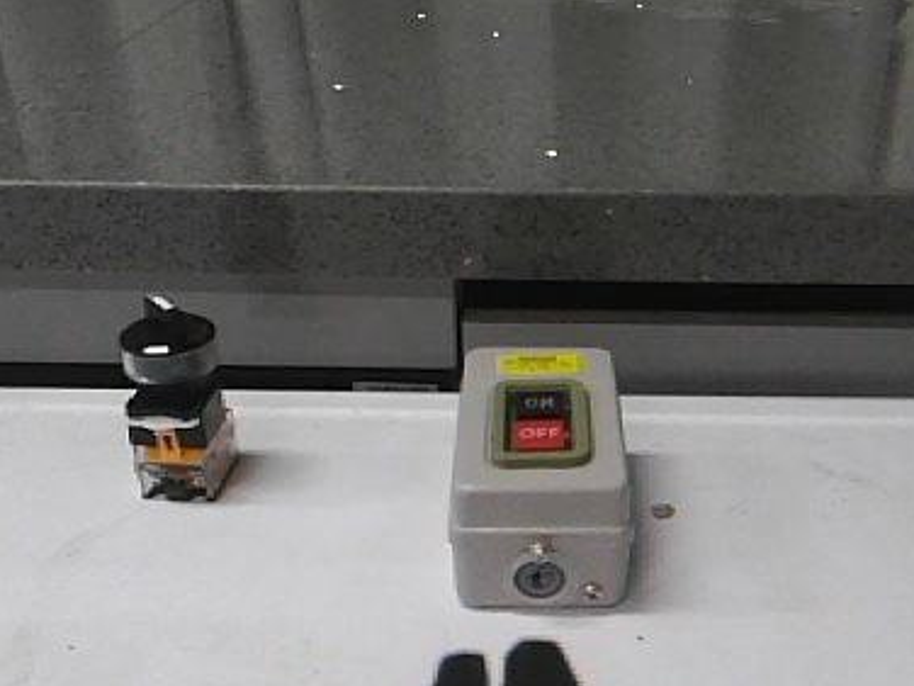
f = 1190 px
The grey switch box at pixel column 538, row 487 width, in millimetres? A rough figure will do. Write numbers in words. Answer: Fifty-five millimetres.
